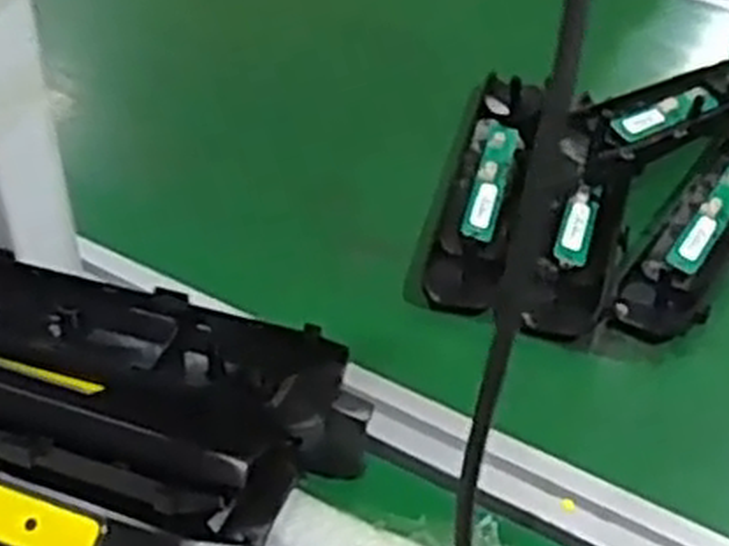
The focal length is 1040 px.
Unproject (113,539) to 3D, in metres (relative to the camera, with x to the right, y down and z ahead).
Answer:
(-0.106, 0.114, 0.446)

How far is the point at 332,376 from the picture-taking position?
477 millimetres

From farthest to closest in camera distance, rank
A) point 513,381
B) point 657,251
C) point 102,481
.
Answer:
point 657,251
point 513,381
point 102,481

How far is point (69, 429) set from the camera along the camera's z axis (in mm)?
459

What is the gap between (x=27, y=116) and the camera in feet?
1.654

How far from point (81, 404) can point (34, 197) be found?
114 millimetres

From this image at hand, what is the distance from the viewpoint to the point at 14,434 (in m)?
0.461

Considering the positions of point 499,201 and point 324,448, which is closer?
point 324,448

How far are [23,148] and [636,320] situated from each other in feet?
1.139

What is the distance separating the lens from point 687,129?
72.9cm

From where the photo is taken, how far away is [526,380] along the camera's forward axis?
1.921ft

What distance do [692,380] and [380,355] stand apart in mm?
182

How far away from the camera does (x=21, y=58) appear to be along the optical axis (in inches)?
19.27

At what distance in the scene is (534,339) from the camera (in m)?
0.603

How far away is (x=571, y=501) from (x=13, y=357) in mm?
276

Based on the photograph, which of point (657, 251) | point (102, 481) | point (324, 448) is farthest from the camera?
point (657, 251)

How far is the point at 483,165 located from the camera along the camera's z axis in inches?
28.58

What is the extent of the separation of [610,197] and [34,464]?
0.417m

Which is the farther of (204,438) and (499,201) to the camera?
(499,201)

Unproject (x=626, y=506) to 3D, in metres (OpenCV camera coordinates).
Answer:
(0.131, 0.117, 0.511)

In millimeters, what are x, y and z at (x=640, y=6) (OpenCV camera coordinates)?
(260, -251, 980)

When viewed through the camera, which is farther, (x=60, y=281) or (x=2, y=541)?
(x=60, y=281)

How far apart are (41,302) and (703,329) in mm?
370
